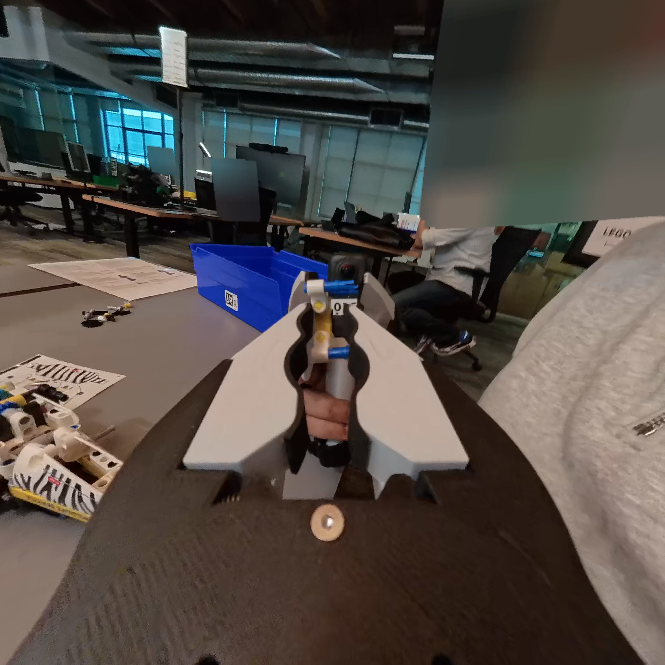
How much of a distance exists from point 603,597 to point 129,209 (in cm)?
265.0

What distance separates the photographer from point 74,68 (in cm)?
487.5

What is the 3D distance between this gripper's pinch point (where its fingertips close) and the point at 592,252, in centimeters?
56.5

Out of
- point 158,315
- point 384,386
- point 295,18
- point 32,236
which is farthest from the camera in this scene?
point 295,18

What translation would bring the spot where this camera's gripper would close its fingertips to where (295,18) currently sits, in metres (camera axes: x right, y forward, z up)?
(-0.490, 3.591, 4.194)

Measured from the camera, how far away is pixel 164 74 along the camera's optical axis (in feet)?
7.130

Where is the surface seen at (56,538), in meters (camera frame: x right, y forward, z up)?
(-0.167, 0.169, -0.125)

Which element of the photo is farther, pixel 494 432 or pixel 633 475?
pixel 633 475

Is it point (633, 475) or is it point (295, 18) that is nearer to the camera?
point (633, 475)

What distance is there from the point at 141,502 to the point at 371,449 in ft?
0.166

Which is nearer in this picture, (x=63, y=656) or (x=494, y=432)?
(x=63, y=656)

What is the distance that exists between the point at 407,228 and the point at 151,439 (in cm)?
257.7

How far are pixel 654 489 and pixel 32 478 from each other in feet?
0.961

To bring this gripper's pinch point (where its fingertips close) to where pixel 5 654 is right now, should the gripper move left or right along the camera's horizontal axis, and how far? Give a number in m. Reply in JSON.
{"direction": "left", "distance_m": 0.149}

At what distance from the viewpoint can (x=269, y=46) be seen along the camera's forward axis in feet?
12.958

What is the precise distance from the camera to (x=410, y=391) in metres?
0.082

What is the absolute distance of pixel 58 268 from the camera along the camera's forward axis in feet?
1.892

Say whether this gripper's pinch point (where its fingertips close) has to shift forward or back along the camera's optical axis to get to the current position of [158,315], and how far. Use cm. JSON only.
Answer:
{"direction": "forward", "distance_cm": 31.9}

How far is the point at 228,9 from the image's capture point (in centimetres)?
385.5

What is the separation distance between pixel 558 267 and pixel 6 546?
5.116m

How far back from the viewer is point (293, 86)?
4.675 meters

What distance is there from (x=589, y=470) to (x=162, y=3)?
649.9 centimetres

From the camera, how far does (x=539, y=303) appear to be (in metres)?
3.860

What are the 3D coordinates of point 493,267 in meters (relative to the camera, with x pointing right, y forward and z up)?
(1.107, 1.915, 0.443)

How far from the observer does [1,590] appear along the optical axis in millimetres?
145

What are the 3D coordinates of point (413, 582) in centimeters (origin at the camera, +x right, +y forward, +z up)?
(1.2, 4.3, -3.9)

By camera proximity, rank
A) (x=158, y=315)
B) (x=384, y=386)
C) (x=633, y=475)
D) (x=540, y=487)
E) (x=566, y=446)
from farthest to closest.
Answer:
1. (x=158, y=315)
2. (x=566, y=446)
3. (x=633, y=475)
4. (x=384, y=386)
5. (x=540, y=487)
